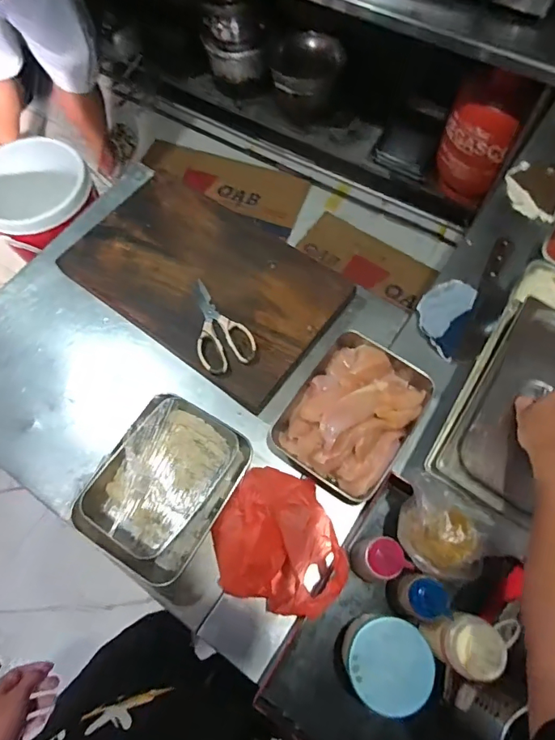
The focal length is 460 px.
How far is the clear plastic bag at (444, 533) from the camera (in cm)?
61.8
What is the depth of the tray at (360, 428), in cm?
77.8
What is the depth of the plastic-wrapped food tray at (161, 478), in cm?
72.9
